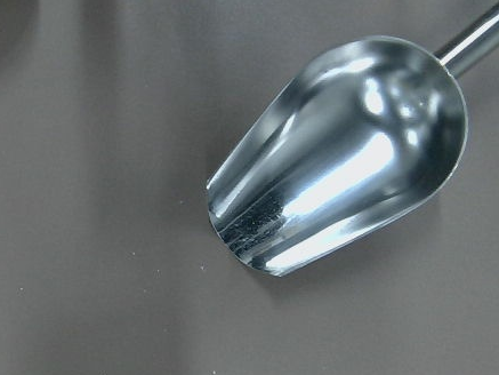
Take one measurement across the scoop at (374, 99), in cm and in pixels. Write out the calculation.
Actual size ~ 9.7 cm
Endpoints: (346, 43), (424, 200)
Apparent size = sqrt((424 - 346)**2 + (200 - 43)**2) = 175 px
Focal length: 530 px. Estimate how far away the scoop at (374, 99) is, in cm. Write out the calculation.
Distance = focal length * actual size / apparent size = 530 * 9.7 / 175 = 29.4 cm
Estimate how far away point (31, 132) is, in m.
0.344
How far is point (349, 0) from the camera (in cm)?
33.2
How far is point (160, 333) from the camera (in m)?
0.327
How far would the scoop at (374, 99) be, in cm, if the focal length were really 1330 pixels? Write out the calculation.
Distance = focal length * actual size / apparent size = 1330 * 9.7 / 175 = 73.7 cm
